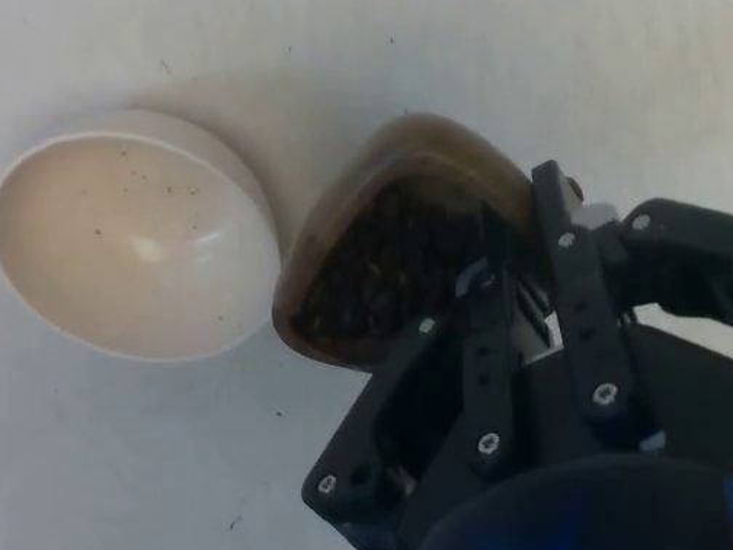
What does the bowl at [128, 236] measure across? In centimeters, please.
12 centimeters.
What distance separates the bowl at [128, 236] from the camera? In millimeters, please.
420 millimeters.
